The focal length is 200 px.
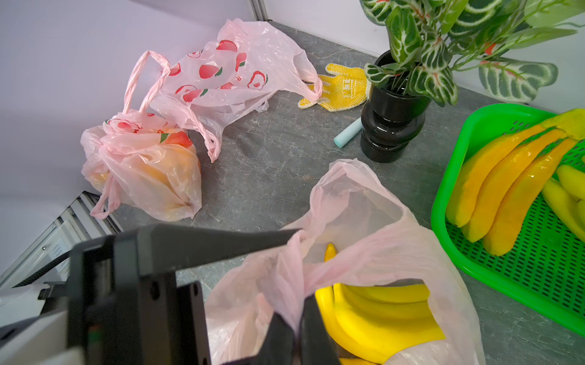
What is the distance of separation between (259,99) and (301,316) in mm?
500

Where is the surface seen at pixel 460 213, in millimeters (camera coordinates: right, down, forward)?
(249, 51, 306)

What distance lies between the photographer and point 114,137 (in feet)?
1.167

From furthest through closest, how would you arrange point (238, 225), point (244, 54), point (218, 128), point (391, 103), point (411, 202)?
point (244, 54), point (218, 128), point (238, 225), point (411, 202), point (391, 103)

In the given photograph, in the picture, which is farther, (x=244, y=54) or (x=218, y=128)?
(x=244, y=54)

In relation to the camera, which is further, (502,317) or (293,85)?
(293,85)

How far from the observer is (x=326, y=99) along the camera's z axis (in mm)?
501

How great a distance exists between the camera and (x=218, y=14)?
601 mm

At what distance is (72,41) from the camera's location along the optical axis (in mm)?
397

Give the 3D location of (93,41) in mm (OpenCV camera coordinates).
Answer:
(-413, -260, 420)

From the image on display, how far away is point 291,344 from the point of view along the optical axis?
60 mm

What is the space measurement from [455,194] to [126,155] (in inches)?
22.42

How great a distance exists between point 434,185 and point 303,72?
36.5cm

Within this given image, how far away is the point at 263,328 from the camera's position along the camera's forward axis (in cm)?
24.5

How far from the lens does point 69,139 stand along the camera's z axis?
459 mm

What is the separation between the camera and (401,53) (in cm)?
21.7

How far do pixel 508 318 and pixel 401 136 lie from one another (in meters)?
0.298

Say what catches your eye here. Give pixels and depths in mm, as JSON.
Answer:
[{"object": "teal stick", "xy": [348, 132], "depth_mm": 445}]
